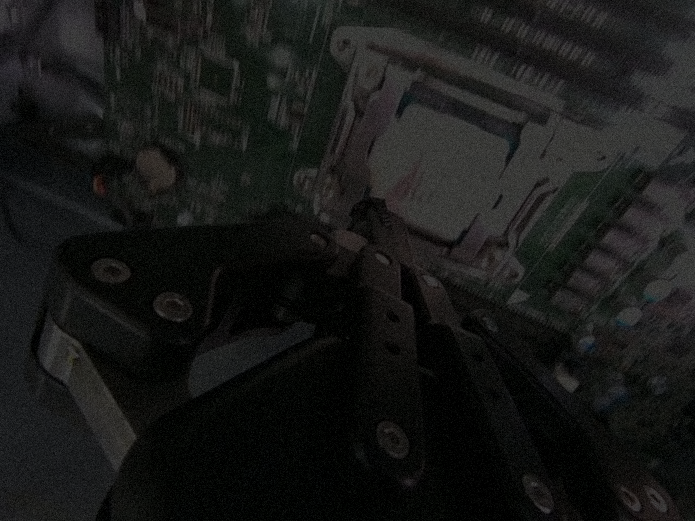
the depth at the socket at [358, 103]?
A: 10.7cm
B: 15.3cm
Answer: B
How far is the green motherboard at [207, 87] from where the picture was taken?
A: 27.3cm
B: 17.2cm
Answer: B
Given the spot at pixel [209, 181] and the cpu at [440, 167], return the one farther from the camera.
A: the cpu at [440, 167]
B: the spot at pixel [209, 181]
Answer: B
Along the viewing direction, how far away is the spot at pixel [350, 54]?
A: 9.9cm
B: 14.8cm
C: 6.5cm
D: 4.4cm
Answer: B
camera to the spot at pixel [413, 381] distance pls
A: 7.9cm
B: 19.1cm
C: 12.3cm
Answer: A
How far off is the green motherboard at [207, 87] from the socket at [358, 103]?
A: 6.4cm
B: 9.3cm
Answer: A
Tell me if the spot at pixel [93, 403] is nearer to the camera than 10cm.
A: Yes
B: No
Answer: A
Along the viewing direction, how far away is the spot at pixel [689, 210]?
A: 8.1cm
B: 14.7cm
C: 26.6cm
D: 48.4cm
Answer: B
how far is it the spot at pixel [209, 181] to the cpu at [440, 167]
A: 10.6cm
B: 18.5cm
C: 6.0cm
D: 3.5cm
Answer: A
